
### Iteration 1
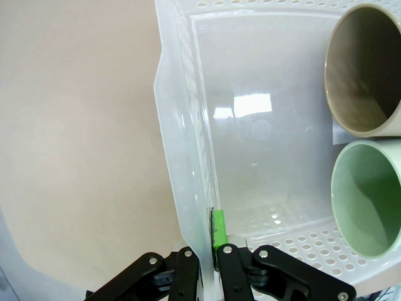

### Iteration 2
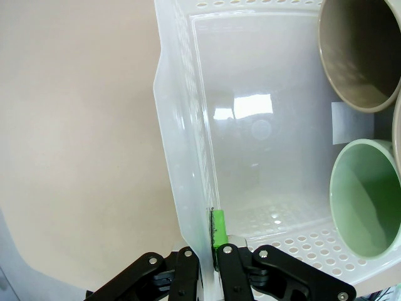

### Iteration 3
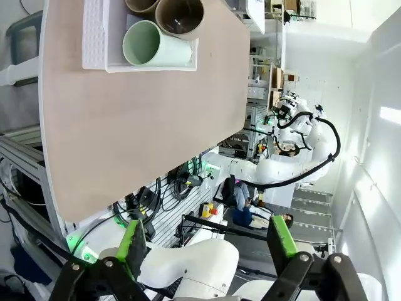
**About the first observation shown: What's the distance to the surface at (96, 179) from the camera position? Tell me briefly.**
Roughly 9.6 in.

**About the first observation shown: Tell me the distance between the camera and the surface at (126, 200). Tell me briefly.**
That's 9.6 in.

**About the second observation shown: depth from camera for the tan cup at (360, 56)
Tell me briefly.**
The tan cup at (360, 56) sits about 5.4 in away.

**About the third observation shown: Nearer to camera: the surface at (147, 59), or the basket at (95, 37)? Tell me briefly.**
The basket at (95, 37) is nearer the lens.

